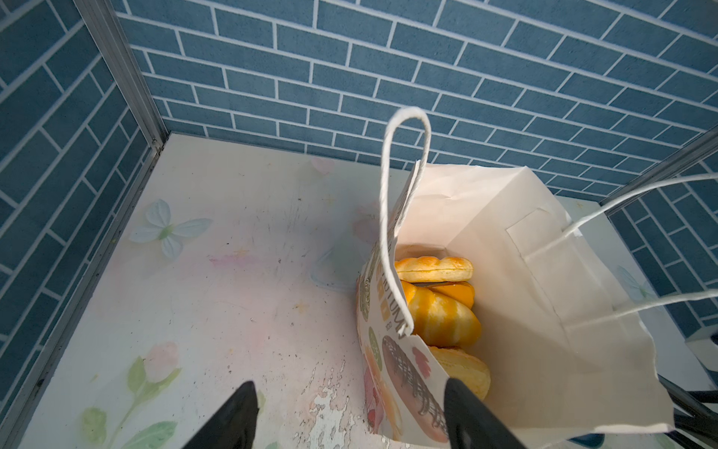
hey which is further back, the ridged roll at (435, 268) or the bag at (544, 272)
ridged roll

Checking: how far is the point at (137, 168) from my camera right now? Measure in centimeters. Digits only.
50.5

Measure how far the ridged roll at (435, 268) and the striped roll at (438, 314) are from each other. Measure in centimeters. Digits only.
5.0

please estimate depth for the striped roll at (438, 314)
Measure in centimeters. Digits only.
24.6

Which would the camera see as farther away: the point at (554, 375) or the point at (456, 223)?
point at (456, 223)

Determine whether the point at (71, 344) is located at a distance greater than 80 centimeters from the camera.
No

